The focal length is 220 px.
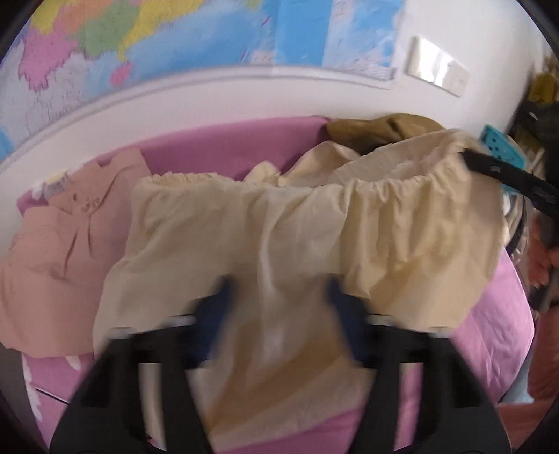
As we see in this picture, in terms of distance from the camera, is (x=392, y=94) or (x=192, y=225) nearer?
(x=192, y=225)

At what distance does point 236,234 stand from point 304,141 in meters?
0.262

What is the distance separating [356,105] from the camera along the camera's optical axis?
31.9 cm

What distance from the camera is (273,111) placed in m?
0.289

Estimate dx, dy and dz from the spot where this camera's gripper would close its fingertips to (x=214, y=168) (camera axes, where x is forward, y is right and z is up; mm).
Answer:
(174, -99, 120)

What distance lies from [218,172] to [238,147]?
1.91 inches

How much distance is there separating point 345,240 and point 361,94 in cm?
31.5

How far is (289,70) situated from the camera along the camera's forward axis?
0.790 ft

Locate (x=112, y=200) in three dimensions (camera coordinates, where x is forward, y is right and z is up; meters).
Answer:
(0.194, -0.196, 0.028)

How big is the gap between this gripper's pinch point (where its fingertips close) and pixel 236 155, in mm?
233

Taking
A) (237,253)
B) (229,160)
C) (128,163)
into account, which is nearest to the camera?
(237,253)

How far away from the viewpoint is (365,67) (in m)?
0.260

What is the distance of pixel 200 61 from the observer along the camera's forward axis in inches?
7.60

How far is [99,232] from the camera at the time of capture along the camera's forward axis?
17.1cm

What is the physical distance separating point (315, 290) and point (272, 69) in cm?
27.5

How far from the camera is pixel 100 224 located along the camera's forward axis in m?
0.177

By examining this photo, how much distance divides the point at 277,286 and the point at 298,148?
276mm

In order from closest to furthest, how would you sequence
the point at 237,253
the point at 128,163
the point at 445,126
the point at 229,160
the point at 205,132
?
the point at 237,253
the point at 128,163
the point at 205,132
the point at 229,160
the point at 445,126

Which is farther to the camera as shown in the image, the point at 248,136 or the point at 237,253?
the point at 248,136

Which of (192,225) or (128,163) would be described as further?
(128,163)

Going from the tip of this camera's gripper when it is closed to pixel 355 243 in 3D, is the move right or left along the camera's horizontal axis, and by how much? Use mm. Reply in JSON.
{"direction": "right", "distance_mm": 42}

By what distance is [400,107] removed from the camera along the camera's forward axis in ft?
1.123

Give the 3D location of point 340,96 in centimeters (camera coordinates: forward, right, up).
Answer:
(29.8, 9.9, 21.1)

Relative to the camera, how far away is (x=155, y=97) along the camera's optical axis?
207 mm

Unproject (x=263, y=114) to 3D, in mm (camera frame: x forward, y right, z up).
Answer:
(288, -24, 164)

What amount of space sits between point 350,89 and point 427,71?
8.02 inches

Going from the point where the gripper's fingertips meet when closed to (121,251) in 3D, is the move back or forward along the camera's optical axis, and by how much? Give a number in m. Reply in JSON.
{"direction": "forward", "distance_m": 0.036}
